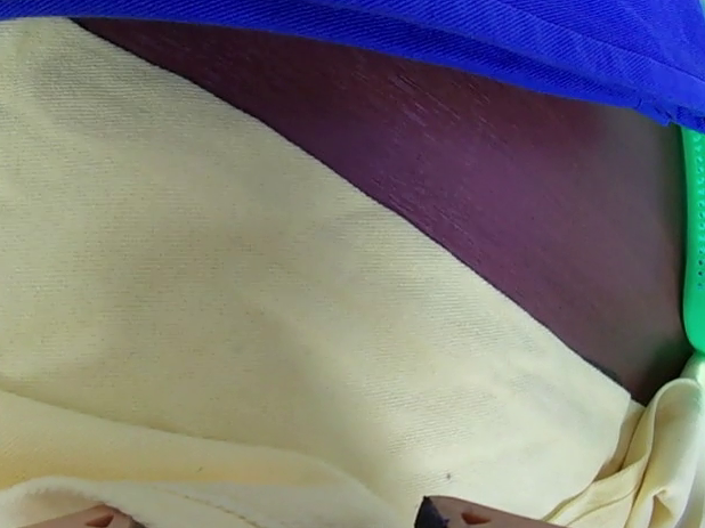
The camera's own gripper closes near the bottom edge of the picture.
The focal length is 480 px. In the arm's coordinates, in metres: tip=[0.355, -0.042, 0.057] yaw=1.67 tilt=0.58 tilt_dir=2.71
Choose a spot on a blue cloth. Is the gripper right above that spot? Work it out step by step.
Blue cloth: at (560, 7)
Spot straight below the gripper: (251, 447)
Error right in the picture ≈ 0.091 m
Error up in the picture ≈ 0.141 m
Picture right, in the arm's axes = (cos(yaw), sin(yaw)) = (cos(1.67), sin(1.67)) = (-0.099, 0.995)
Picture up, in the arm's axes = (-sin(yaw), cos(yaw)) = (-0.995, -0.099)
Move = error right · picture right + error up · picture up = 0.091 · (-0.099, 0.995) + 0.141 · (-0.995, -0.099) = (-0.149, 0.077) m
Target = tip + move = (0.355, -0.042) + (-0.149, 0.077) = (0.206, 0.035) m
Distance to move = √((-0.149)² + 0.077²) = 0.168 m
Lined up (within 0.02 m)? 0.168 ≥ 0.02, so no
